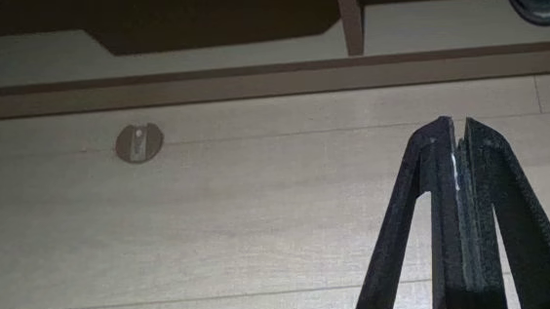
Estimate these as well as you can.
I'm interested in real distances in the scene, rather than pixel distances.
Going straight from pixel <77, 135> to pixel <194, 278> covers 25.0 cm.
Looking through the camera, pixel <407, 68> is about 75.5 cm away.
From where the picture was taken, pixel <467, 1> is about 73.7 cm away.
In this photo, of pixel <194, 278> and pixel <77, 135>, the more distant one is pixel <77, 135>.
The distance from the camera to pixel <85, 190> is 81.8 cm.
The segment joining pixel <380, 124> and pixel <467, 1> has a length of 18.1 cm.
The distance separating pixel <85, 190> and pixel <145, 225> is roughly 9.3 cm.
